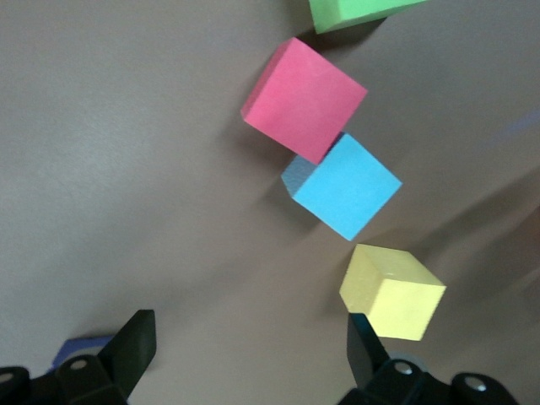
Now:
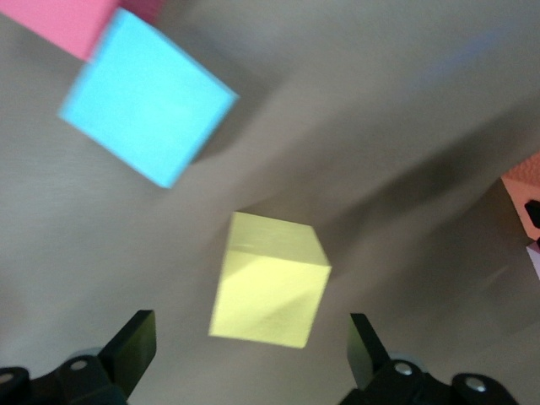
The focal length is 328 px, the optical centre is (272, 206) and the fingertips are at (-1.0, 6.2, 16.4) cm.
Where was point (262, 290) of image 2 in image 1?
[401, 304]
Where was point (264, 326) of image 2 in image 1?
[400, 328]
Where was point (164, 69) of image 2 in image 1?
[364, 169]
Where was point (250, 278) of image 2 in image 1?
[394, 296]
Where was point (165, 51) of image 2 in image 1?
[366, 159]
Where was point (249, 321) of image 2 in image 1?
[389, 325]
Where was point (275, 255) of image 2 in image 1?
[410, 280]
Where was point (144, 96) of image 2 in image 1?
[348, 185]
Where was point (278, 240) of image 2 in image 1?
[402, 267]
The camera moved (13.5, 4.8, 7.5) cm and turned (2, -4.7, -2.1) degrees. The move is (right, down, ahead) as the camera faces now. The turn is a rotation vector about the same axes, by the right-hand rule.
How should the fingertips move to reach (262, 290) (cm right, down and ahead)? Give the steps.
Match in image 1: (401, 304)
Lens distortion: small
Corrected for the turn = (401, 304) rotated by (-2, 4.7, 2.1) degrees = (431, 326)
Parallax in x = 431 − 262 = 169 px
Pixels from centre = 431 − 272 = 159 px
Depth = (focal length × move right − pixels from centre × move ahead) ÷ parallax = (328 × 13.5 − 159 × 7.5) ÷ 169 = (4428 − 1192.5) ÷ 169 = 3235.5 ÷ 169 = 19.1 cm
Right of the camera = (x − centre x) × depth ÷ focal length = (262 − 272) × 19.1 ÷ 328 = -0.6 cm
Down from the camera = (y − centre y) × depth ÷ focal length = (290 − 206) × 19.1 ÷ 328 = 4.9 cm
From the fingertips = (right, down, depth) − fingertips = (-0.6, 4.9, 19.1) − (-1.0, 6.2, 16.4) = (0.4, -1.3, 2.7) cm
Between the fingers? no
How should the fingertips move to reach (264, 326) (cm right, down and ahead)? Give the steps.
Match in image 1: (400, 328)
Lens distortion: small
Corrected for the turn = (400, 328) rotated by (-2, 4.7, 2.1) degrees = (429, 351)
Parallax in x = 429 − 264 = 165 px
Pixels from centre = 429 − 272 = 157 px
Depth = (focal length × move right − pixels from centre × move ahead) ÷ parallax = (328 × 13.5 − 157 × 7.5) ÷ 165 = (4428 − 1177.5) ÷ 165 = 3250.5 ÷ 165 = 19.7 cm
Right of the camera = (x − centre x) × depth ÷ focal length = (264 − 272) × 19.7 ÷ 328 = -0.5 cm
Down from the camera = (y − centre y) × depth ÷ focal length = (326 − 206) × 19.7 ÷ 328 = 7.2 cm
From the fingertips = (right, down, depth) − fingertips = (-0.5, 7.2, 19.7) − (-1.0, 6.2, 16.4) = (0.5, 1.0, 3.3) cm
Between the fingers? no
